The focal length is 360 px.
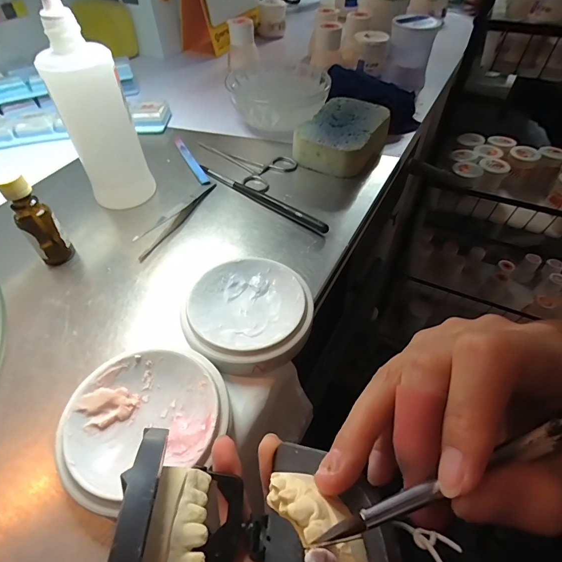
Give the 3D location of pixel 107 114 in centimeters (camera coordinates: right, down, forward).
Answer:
(-14.4, -13.8, 30.3)

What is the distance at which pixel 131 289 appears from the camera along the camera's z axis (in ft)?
0.921

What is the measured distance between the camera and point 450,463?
0.103m

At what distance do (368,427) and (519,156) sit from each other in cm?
83.8

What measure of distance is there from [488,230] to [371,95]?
2.166ft

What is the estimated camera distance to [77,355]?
24.1 centimetres

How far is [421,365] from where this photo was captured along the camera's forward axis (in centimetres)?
11.7

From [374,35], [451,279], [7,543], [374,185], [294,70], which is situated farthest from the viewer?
[451,279]

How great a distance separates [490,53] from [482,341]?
645 millimetres

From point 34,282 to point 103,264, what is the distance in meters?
0.053

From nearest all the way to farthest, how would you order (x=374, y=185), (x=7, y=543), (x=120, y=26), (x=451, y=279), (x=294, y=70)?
(x=7, y=543)
(x=374, y=185)
(x=294, y=70)
(x=120, y=26)
(x=451, y=279)

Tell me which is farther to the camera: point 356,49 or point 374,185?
point 356,49

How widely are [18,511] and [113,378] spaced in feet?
0.254

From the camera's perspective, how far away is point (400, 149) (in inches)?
17.09

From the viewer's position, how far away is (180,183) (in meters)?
0.380

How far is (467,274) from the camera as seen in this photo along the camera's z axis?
92.9 cm

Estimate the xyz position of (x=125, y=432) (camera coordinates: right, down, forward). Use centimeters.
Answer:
(-8.6, 8.4, 19.6)

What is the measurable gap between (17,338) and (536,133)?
121.4 centimetres

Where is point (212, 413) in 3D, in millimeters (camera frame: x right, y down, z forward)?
(-37, 73, 194)

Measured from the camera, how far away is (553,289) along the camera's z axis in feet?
2.853

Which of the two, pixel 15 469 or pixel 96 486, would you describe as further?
pixel 15 469

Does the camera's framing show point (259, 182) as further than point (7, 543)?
Yes

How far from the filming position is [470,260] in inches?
37.14
